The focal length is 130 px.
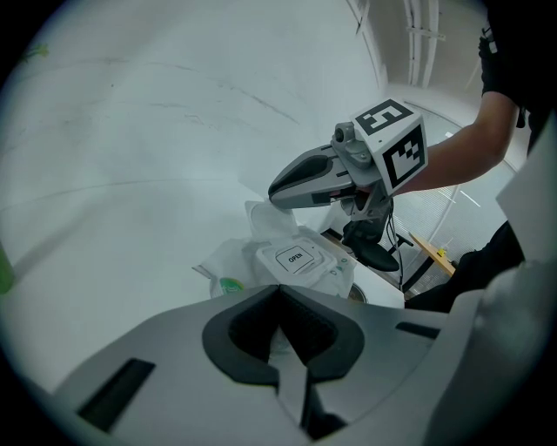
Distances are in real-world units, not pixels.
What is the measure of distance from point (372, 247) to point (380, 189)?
1.432m

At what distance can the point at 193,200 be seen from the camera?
0.279m

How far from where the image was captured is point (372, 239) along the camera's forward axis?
54.55 inches

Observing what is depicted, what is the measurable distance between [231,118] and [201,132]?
0.381 ft

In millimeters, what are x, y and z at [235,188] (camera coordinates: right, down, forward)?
(-151, -117, 427)

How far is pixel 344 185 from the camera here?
5.36 inches

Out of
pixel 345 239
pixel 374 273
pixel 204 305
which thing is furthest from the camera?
pixel 345 239

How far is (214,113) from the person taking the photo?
316mm

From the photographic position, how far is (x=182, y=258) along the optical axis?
15.2cm

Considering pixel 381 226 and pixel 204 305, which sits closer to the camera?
pixel 204 305

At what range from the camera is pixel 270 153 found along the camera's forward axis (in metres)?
0.569

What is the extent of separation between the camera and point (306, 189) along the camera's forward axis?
15.2 cm

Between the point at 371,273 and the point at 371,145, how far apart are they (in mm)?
257

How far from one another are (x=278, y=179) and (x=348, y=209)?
0.386ft

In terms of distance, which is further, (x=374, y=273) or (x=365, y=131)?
(x=374, y=273)

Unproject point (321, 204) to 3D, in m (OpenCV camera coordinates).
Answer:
(0.055, -0.025, 0.167)

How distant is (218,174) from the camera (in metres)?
0.444

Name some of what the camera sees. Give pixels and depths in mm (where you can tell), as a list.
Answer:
- white table (131, 217)
- wet wipes pack (232, 264): 128 mm
